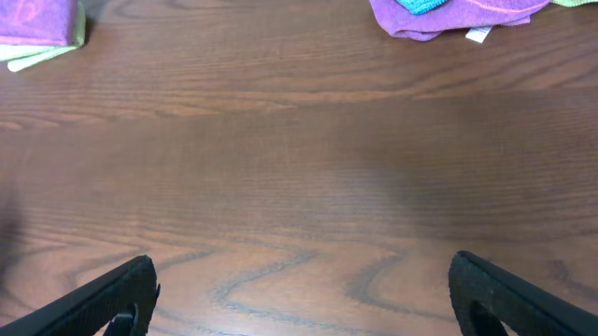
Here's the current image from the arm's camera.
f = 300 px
Does the robot need to move its hand up or down, as its camera sees things, to point at the cloth at [462, 13]?
up
Say whether the arm needs to shift left or right to align with the cloth at [462, 13].
right
How much farther forward along the gripper's axis is the cloth at [462, 13] than the fingertips in cm? A rough figure will do. Digits only.
31
